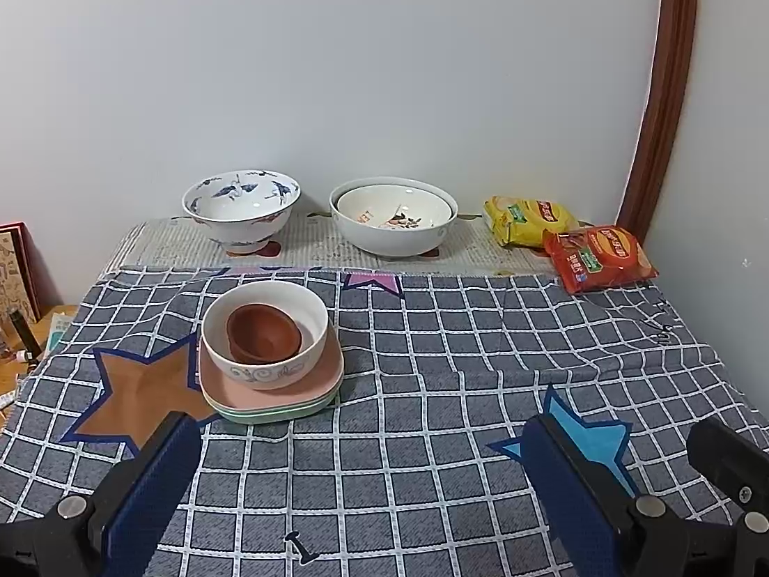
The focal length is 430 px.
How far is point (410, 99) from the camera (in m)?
0.65
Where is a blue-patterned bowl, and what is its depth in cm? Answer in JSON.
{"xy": [237, 197], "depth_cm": 69.0}
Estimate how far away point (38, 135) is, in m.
0.58
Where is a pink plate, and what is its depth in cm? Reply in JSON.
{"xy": [327, 373], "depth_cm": 40.8}
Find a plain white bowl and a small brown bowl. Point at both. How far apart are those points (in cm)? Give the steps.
Plain white bowl: at (296, 301), depth: about 43.9 cm
Small brown bowl: at (265, 336), depth: about 42.5 cm
Gap across the image: about 4.6 cm
Depth gap = 43.9 - 42.5 = 1.4 cm
Straight-line distance = sqrt(gap across the image^2 + depth gap^2) = sqrt(4.6^2 + 1.4^2) = 4.8 cm
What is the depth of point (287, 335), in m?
0.42
